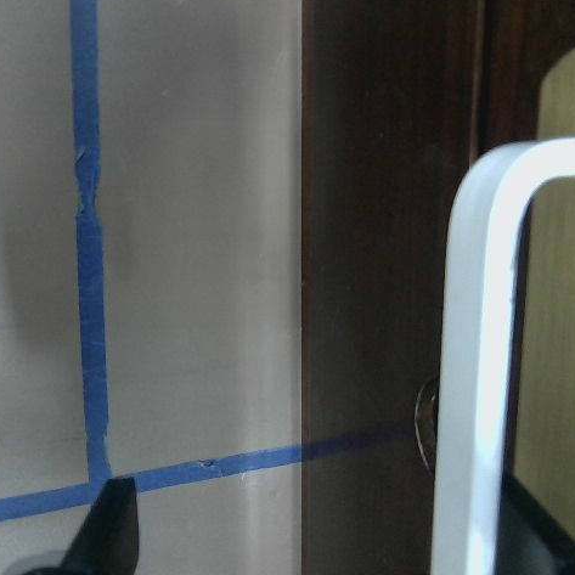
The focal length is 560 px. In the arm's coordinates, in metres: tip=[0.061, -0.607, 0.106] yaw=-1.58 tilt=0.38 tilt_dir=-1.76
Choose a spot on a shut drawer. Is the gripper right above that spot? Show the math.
Shut drawer: pixel (385, 259)
Where the gripper would land: (202, 372)
Gap right in the picture ≈ 0.047 m
Gap up in the picture ≈ 0.059 m
Picture right, in the arm's axes = (cos(yaw), sin(yaw)) = (cos(-1.58), sin(-1.58)) = (-0.009, -1.000)
Picture up, in the arm's axes = (-sin(yaw), cos(yaw)) = (1.000, -0.009)
Move = gap right × picture right + gap up × picture up = 0.047 × (-0.009, -1.000) + 0.059 × (1.000, -0.009) = (0.059, -0.048) m
New position = tip + move = (0.061, -0.607) + (0.059, -0.048) = (0.120, -0.655) m
Distance to move = √(0.059² + (-0.048)²) = 0.076 m
Lined up (within 0.02 m)? 0.076 ≥ 0.02, so no
